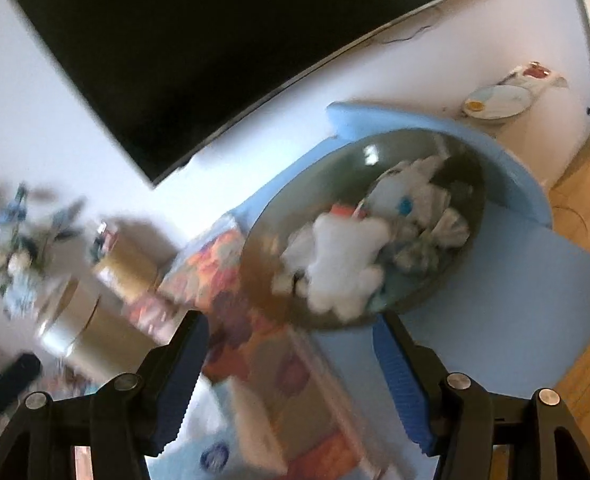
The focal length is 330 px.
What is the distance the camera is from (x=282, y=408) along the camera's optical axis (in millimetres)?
269

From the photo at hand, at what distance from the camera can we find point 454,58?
654mm

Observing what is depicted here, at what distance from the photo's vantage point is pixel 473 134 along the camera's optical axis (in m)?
0.298

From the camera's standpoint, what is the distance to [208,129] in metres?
0.476

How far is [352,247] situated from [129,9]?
1.479 feet

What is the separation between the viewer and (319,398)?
260 millimetres

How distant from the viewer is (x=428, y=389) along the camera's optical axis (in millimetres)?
70

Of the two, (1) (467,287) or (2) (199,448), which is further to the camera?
(1) (467,287)

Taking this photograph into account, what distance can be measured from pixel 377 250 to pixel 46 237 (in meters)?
0.599

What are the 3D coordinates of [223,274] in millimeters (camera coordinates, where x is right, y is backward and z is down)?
(-108, -485, 52)

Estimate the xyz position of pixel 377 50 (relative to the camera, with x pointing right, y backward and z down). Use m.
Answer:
(0.175, -0.587, -0.395)

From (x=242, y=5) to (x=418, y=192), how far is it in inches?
15.18

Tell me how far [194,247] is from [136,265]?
117 mm

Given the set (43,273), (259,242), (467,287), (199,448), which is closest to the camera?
(199,448)

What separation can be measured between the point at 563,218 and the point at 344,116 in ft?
3.483

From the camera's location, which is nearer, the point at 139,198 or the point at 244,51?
the point at 244,51

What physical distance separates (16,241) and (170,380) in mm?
622

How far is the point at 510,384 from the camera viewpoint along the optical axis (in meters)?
0.185

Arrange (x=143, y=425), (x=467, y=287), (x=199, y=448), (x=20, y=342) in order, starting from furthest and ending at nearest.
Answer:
(x=20, y=342), (x=467, y=287), (x=199, y=448), (x=143, y=425)

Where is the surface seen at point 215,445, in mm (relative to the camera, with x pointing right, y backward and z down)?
(-60, -211, 158)

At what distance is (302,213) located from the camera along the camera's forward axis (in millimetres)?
427

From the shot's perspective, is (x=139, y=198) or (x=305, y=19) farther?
(x=139, y=198)

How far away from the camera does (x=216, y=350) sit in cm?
36.9
